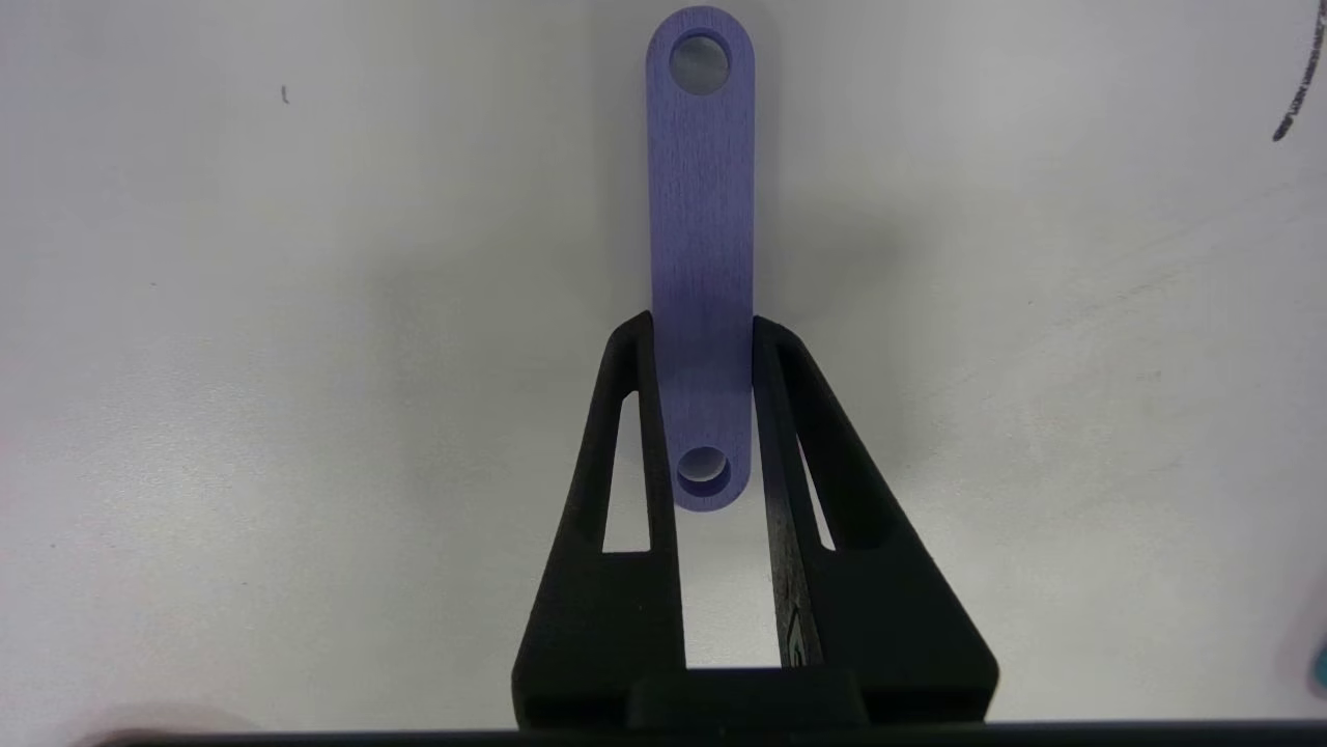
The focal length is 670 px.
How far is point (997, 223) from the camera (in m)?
0.129
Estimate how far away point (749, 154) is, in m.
0.104
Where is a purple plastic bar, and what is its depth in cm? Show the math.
Location: (702, 126)
Edge pixels: (652, 258), (752, 258)
Size in pixels = 752 - 652 = 100 px
Physical size: about 1.6 cm
Distance from the camera = focal length * physical size / size in pixels = 670 * 1.6 / 100 = 10.7 cm
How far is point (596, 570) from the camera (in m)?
0.077
